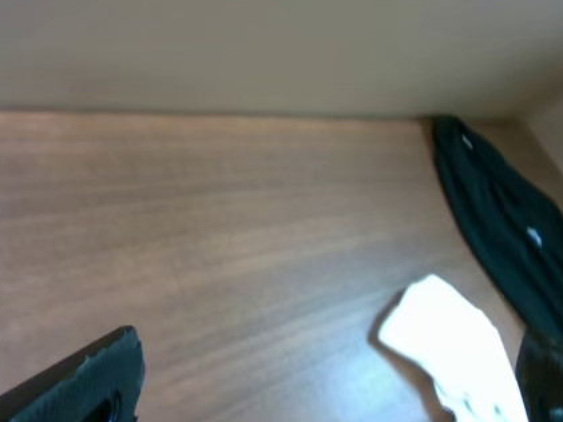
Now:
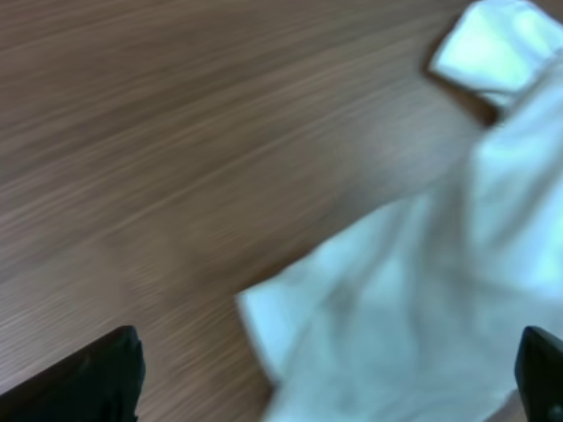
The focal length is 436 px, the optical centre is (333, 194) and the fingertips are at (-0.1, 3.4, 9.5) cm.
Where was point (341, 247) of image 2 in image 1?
out of view
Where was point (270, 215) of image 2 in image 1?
out of view
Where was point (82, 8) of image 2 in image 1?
[112, 277]
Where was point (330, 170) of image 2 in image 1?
out of view
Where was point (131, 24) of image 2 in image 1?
[147, 292]
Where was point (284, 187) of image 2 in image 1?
out of view
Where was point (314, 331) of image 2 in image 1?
out of view
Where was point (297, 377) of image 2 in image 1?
out of view
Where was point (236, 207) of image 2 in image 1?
out of view
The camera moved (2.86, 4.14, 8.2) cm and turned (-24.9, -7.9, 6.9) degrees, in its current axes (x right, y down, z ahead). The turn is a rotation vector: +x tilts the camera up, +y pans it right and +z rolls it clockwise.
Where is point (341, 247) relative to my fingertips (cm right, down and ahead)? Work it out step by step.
Same point in image 1: out of view, so can't triangulate
Estimated depth ≈ 24.8 cm
Right of the camera = (x − centre x) × depth ÷ focal length = (341 − 333) × 24.8 ÷ 436 = 0.5 cm
Down from the camera = (y − centre y) × depth ÷ focal length = (247 − 194) × 24.8 ÷ 436 = 3.0 cm
From the fingertips = (right, down, depth) − fingertips = (0.5, 3.0, 24.8) − (-0.1, 3.4, 9.5) = (0.6, -0.4, 15.3) cm
If I closed now, would that point be between the fingertips? no
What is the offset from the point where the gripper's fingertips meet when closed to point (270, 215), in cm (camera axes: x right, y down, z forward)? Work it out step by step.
Same point in image 1: out of view, so can't triangulate
Estimated depth ≈ 25.9 cm
Right of the camera = (x − centre x) × depth ÷ focal length = (270 − 333) × 25.9 ÷ 436 = -3.7 cm
Down from the camera = (y − centre y) × depth ÷ focal length = (215 − 194) × 25.9 ÷ 436 = 1.2 cm
From the fingertips = (right, down, depth) − fingertips = (-3.7, 1.2, 25.9) − (-0.1, 3.4, 9.5) = (-3.6, -2.2, 16.4) cm
If I closed now, would that point be between the fingertips? no
